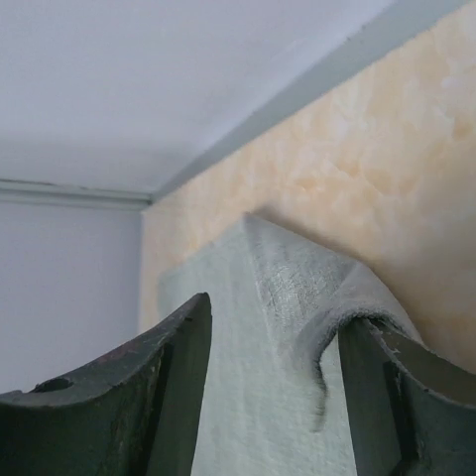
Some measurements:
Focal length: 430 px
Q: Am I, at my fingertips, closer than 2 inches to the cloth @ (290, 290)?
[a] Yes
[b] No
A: [a] Yes
